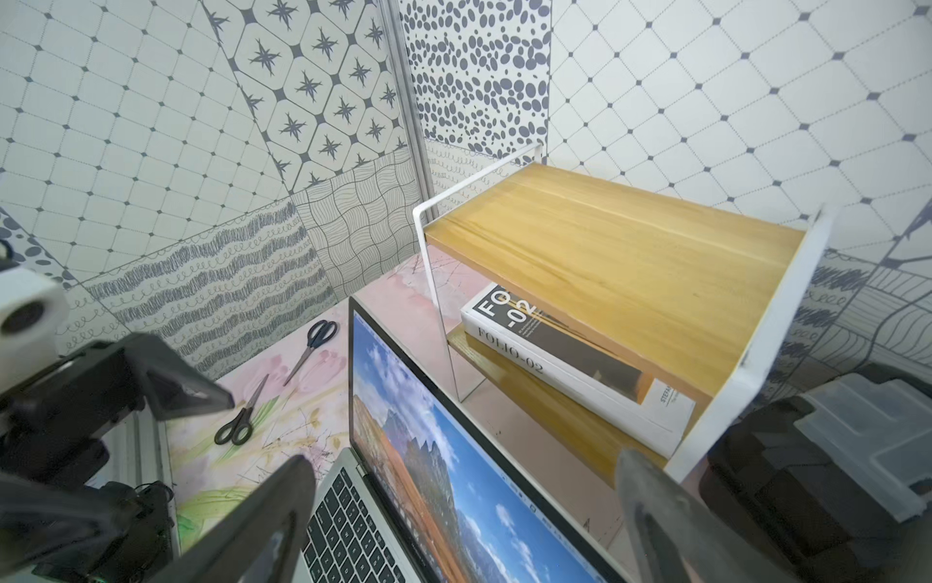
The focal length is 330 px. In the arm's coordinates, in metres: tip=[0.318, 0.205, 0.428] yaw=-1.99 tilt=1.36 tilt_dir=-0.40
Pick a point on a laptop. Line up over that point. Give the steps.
Laptop: at (428, 508)
Where the gripper would land: (479, 558)
Offset right in the picture ≈ -0.049 m
Offset up in the picture ≈ 0.066 m
Picture right, in the arm's axes = (cos(yaw), sin(yaw)) = (cos(-1.99), sin(-1.99)) = (-0.407, -0.913)
Picture up, in the arm's axes = (-sin(yaw), cos(yaw)) = (0.913, -0.407)
Move = offset right · picture right + offset up · picture up = -0.049 · (-0.407, -0.913) + 0.066 · (0.913, -0.407) = (0.080, 0.018) m
New position = tip + move = (0.318, 0.205) + (0.080, 0.018) = (0.398, 0.223) m
Length of the move = √(0.080² + 0.018²) = 0.082 m
Lined up before the move (within 0.02 m)? 0.082 ≥ 0.02, so no
